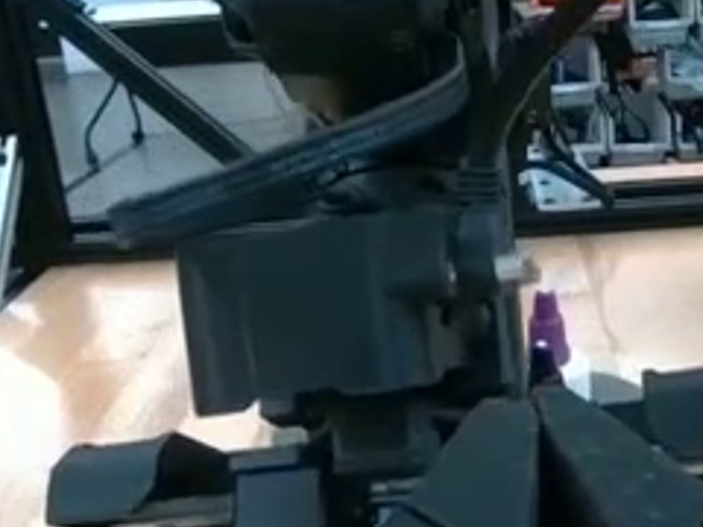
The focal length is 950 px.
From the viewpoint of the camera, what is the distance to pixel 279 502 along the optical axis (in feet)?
0.729

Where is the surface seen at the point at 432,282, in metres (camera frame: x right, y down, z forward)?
(0.015, 0.003, 0.173)

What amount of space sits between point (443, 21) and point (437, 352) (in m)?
0.068

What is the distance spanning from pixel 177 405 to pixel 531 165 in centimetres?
33.9

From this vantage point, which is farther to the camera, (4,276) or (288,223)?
(4,276)

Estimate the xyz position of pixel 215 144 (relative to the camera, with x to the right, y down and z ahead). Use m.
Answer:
(-0.102, -0.091, 0.738)

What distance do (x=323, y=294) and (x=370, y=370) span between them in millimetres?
17

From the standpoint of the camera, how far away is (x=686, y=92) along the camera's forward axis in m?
2.164

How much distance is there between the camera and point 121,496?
0.233 meters

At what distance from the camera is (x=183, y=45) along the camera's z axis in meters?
3.129

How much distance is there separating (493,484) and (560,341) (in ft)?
0.774

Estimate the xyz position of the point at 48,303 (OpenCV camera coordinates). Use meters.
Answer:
(-0.215, 0.028, 0.701)

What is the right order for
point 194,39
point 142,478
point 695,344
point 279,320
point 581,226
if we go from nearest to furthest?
point 279,320 → point 142,478 → point 695,344 → point 581,226 → point 194,39

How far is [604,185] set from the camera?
0.768 meters

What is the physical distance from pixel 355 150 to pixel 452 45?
3.1cm

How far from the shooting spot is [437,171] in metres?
0.202

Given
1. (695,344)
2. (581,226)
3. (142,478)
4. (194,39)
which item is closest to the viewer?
(142,478)

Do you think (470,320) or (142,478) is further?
(142,478)

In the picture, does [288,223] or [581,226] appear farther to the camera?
[581,226]

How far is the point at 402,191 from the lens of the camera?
200 millimetres

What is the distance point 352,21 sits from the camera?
0.609 feet

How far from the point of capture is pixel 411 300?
6.90 inches

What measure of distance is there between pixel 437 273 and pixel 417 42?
2.05 inches
